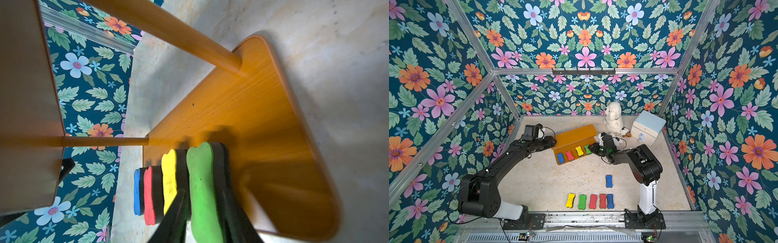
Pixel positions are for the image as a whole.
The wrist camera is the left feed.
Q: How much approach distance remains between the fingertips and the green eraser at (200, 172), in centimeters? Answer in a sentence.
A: In the pointing direction, the distance still to close between the jaws and the green eraser at (200, 172) is 2 cm.
